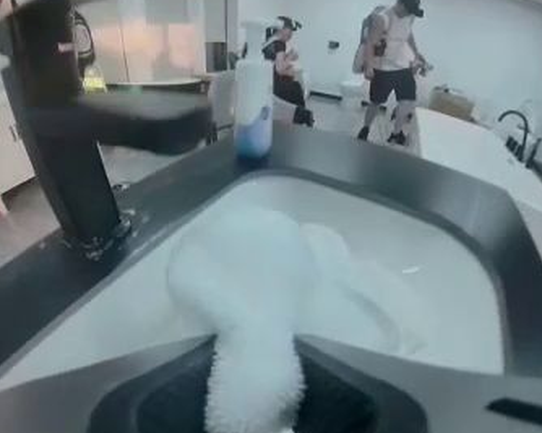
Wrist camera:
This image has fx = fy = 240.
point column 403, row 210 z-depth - 27.6 cm.
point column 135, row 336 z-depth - 14.5 cm.
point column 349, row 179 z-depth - 31.5 cm.
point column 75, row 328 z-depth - 13.6 cm.
